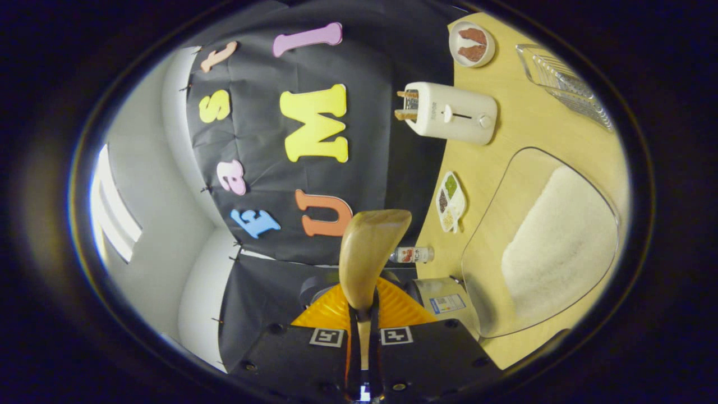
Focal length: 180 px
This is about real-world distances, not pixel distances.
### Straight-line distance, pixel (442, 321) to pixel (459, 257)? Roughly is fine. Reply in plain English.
Just about 47 cm.

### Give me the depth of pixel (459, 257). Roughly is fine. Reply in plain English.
The camera is 45 cm from pixel (459, 257).

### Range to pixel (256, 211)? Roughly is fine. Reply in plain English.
95 cm, roughly.

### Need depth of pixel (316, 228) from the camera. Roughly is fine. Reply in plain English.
It's roughly 96 cm from the lens.

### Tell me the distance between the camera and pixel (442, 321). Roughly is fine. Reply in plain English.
Pixel (442, 321) sits about 6 cm away.

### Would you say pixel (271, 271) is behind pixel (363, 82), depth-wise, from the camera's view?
Yes.

